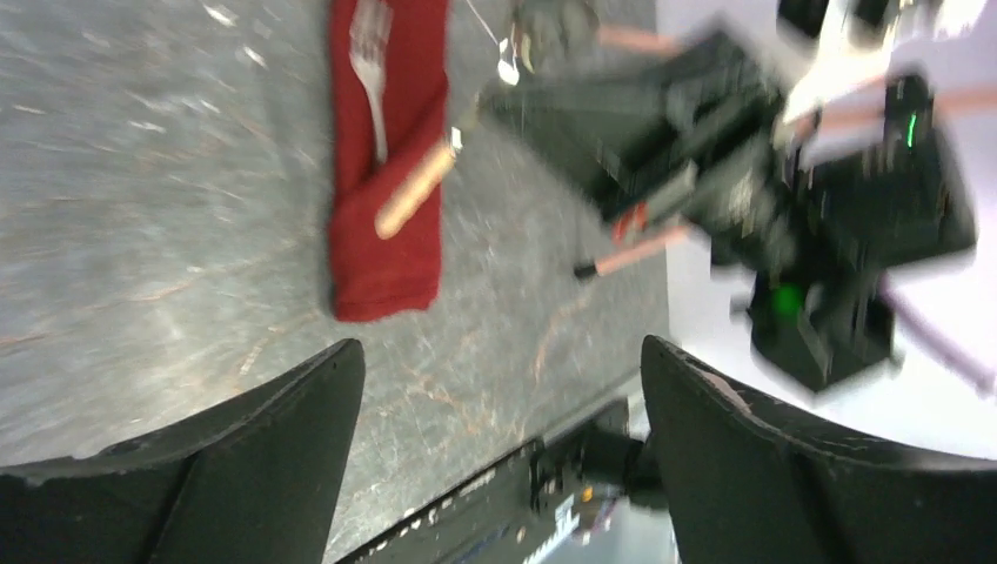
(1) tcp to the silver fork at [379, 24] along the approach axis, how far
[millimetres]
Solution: approximately 269mm
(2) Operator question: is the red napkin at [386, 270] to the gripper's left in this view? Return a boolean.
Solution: true
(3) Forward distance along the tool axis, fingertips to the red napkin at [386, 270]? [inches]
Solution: approximately 5.6in
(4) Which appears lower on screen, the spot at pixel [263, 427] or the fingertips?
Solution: the spot at pixel [263, 427]
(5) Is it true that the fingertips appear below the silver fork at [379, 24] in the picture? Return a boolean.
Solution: true
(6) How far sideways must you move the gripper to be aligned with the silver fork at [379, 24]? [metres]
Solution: left 0.081m
